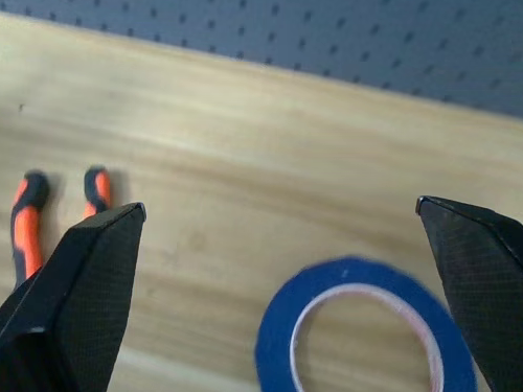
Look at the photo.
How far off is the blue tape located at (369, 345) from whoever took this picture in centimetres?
22.5 cm

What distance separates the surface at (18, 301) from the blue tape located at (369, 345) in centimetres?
19.8 cm

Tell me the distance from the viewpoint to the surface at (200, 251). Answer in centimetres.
24.6 cm

